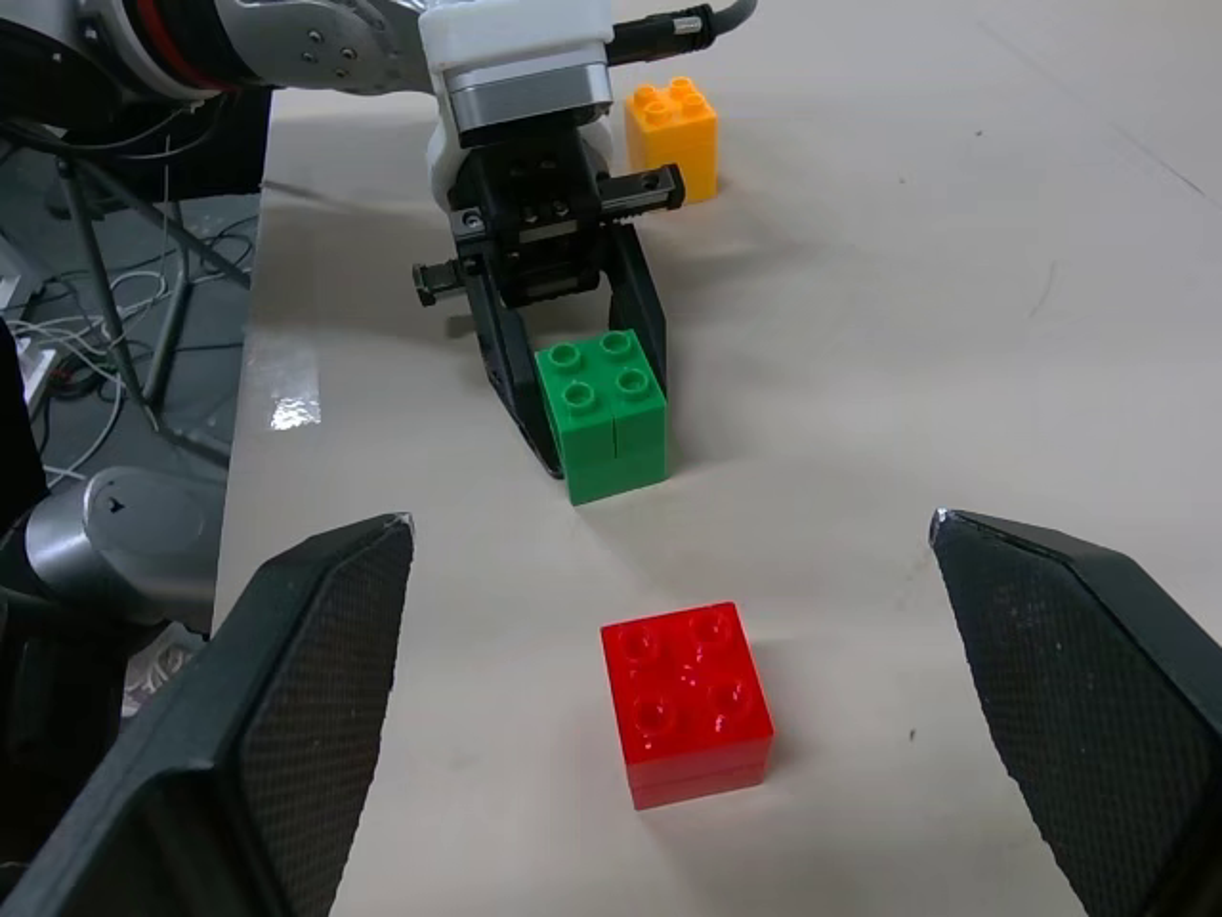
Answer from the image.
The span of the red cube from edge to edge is 29 millimeters.
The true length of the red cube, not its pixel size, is 42 millimeters.
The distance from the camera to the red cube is 149 millimeters.
